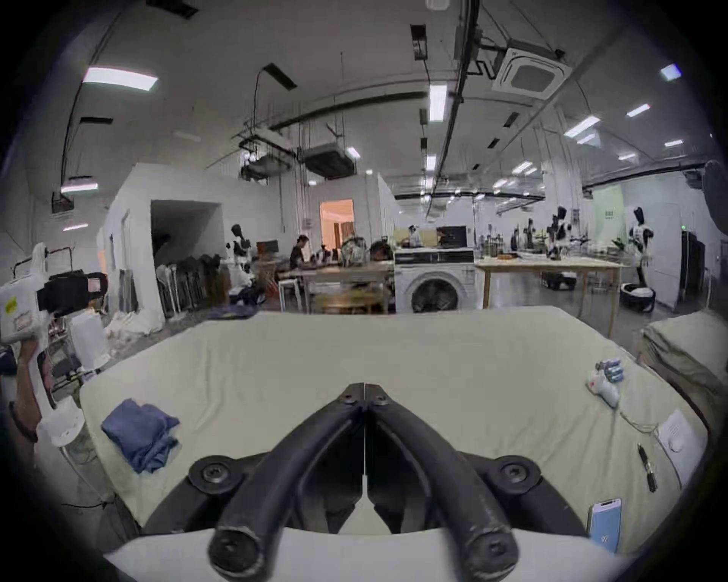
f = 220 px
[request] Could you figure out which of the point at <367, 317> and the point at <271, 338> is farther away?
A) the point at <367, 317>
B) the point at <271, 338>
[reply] A
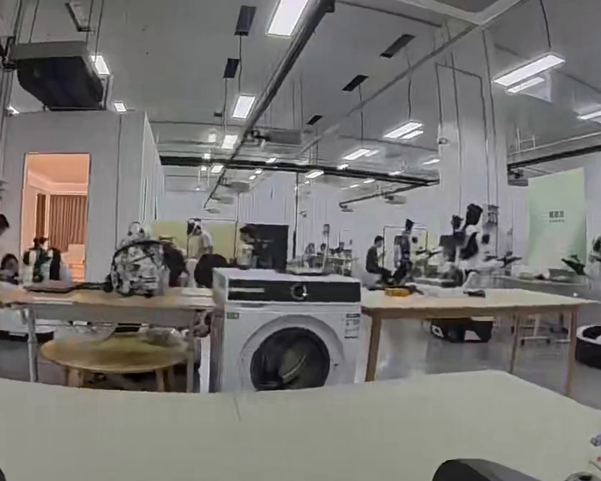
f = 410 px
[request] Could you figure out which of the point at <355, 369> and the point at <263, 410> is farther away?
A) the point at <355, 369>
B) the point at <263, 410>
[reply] A
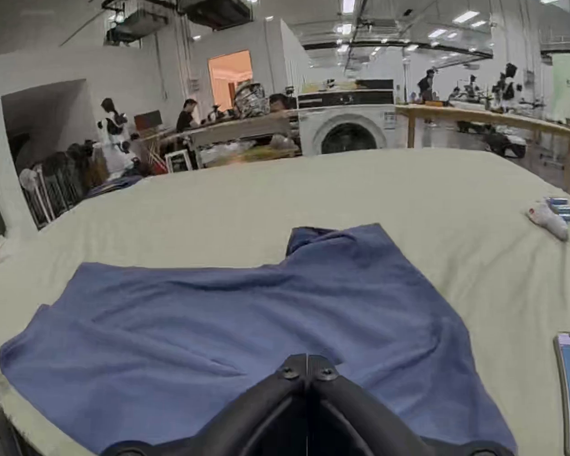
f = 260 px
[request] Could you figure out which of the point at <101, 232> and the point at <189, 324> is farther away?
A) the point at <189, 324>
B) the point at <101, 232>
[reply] B
